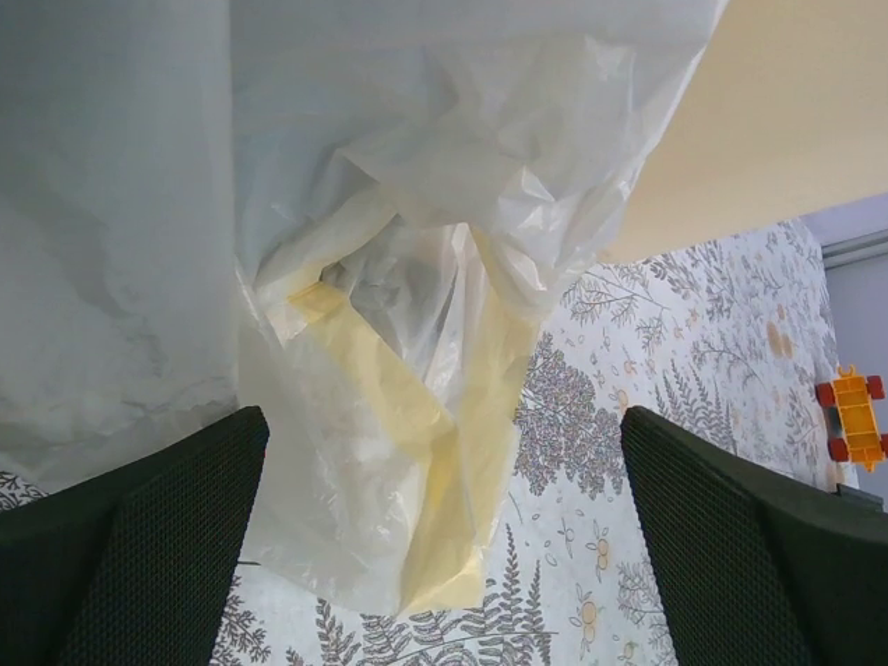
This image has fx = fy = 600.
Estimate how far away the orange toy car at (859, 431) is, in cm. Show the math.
Physical size ≈ 11.4 cm
Edge pixels: (844, 369), (869, 470)
Apparent size = sqrt((869 - 844)^2 + (470 - 369)^2) = 104 px
Depth = focal length * physical size / apparent size = 600 * 11.4 / 104 = 65.8 cm
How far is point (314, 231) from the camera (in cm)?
18.2
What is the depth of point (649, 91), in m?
0.111
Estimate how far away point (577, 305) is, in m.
0.369
